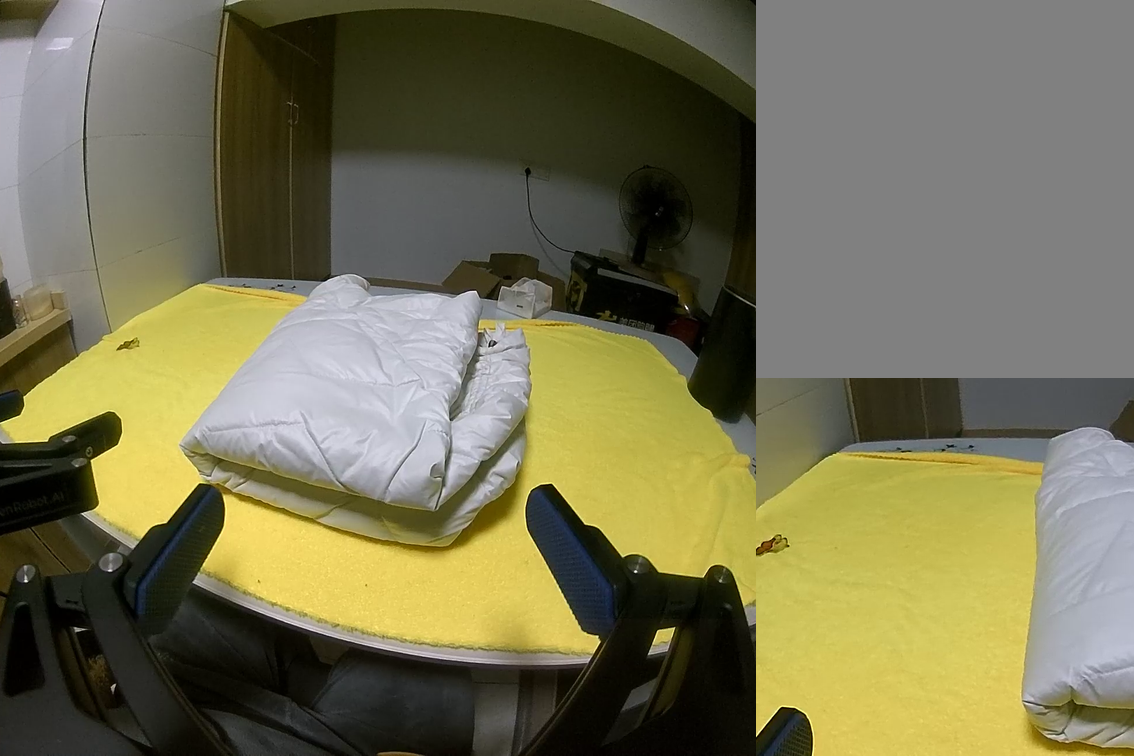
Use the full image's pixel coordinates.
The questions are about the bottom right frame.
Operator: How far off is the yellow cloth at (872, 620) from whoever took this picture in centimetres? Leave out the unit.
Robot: 45.1
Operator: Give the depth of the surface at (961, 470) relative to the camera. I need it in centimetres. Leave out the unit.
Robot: 77.6
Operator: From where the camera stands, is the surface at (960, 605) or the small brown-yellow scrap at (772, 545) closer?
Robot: surface at (960, 605)
